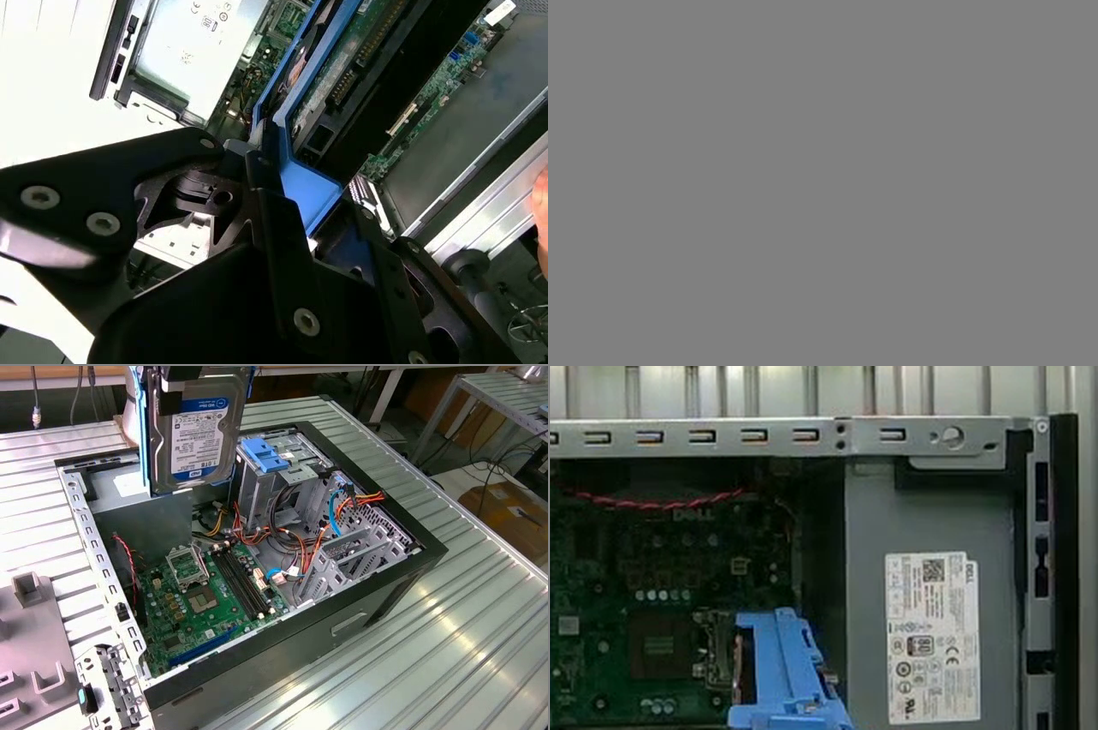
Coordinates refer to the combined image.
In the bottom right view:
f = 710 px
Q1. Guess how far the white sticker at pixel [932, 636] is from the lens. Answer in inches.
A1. 12.6 in

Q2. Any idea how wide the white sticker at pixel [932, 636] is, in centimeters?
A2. 4.3 cm

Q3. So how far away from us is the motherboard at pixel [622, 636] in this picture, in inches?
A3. 17.9 in

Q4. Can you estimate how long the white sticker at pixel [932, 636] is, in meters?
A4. 0.077 m

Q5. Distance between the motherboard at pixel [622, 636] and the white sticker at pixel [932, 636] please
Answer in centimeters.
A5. 21.3 cm

